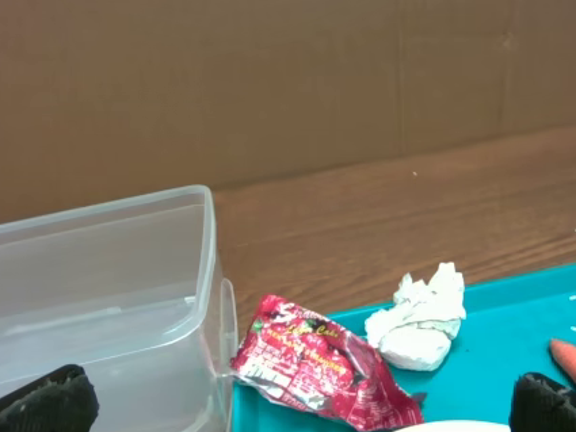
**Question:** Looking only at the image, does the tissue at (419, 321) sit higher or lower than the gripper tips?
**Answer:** higher

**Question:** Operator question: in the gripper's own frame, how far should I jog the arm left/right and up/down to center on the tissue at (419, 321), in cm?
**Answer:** 7.7 to the right and 10.8 down

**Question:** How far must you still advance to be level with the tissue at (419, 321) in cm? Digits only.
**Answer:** 16.5

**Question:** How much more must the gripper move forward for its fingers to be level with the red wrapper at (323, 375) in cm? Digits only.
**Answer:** 14.1

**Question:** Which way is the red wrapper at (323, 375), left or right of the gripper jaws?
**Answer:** right

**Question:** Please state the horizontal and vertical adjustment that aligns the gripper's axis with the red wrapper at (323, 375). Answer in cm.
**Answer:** 1.3 to the right and 13.2 down

